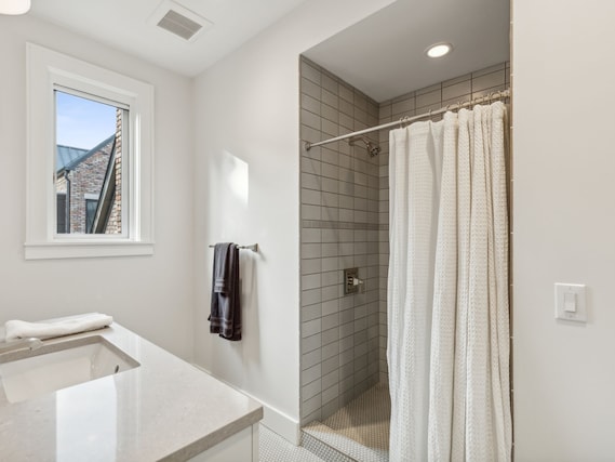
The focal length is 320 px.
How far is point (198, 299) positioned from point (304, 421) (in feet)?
4.16

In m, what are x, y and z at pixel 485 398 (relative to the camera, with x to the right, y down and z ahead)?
(0.63, 0.59, 1.15)

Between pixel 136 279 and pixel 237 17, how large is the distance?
73.2 inches

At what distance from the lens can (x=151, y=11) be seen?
71.0 inches

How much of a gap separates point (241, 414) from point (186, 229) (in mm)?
2023

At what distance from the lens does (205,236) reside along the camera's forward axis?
2.44m

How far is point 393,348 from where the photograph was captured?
55.7 inches

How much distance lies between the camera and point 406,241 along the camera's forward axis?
1427 millimetres

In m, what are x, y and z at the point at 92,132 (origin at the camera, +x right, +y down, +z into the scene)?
(-1.55, -0.71, 2.20)

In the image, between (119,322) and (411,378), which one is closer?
(411,378)

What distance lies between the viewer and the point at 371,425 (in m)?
1.89

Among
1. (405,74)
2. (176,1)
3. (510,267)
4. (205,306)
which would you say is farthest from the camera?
(205,306)

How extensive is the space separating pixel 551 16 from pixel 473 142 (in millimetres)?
425

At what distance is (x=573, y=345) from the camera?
102 centimetres

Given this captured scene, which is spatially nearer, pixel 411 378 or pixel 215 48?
pixel 411 378

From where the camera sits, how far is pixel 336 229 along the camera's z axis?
6.76 ft

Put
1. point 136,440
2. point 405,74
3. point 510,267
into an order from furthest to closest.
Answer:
point 405,74 → point 510,267 → point 136,440

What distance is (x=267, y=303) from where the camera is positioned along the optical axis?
195cm

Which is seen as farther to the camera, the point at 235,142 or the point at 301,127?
the point at 235,142

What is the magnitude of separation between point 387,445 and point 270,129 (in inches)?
74.9

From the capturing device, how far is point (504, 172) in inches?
46.8

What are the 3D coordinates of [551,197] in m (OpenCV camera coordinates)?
(0.78, -0.11, 1.05)

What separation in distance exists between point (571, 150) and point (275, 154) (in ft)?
4.48
